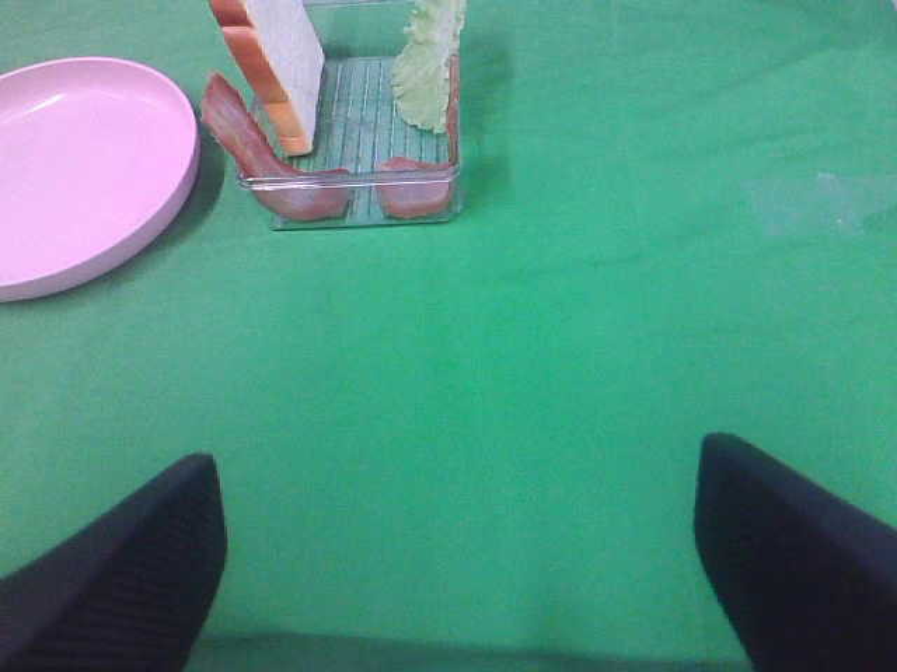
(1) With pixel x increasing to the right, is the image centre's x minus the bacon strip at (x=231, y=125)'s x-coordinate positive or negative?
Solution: Positive.
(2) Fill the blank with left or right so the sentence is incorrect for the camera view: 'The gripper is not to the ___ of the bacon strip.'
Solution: Right.
